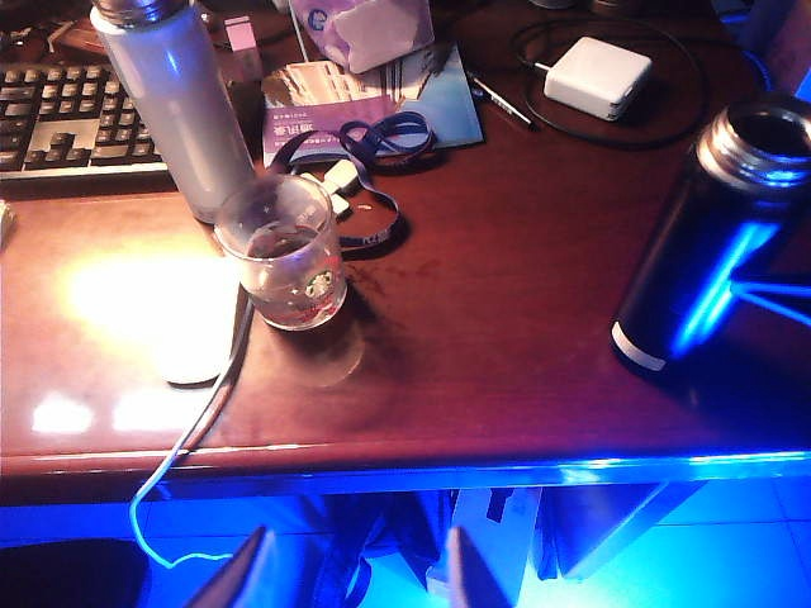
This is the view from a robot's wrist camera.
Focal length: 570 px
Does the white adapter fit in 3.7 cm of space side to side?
No

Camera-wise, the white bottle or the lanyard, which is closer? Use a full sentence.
Between the white bottle and the lanyard, the lens is nearest to the white bottle.

